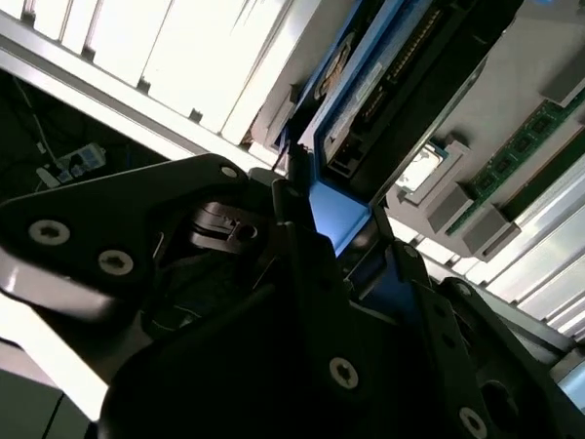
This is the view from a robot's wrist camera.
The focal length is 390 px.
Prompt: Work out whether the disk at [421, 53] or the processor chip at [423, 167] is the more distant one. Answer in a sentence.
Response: From the camera's viewpoint, the farther of the disk at [421, 53] and the processor chip at [423, 167] is the processor chip.

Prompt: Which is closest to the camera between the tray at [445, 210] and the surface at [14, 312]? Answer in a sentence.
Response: Between the tray at [445, 210] and the surface at [14, 312], the one that comes first in depth is the surface at [14, 312].

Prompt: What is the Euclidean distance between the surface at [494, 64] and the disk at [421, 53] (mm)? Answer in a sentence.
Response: The direct distance between the surface at [494, 64] and the disk at [421, 53] works out to 156 mm.

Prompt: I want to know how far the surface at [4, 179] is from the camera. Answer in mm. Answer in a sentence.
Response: From where the picture was taken, the surface at [4, 179] is about 1190 mm away.

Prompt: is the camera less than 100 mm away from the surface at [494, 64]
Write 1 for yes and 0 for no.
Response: 0

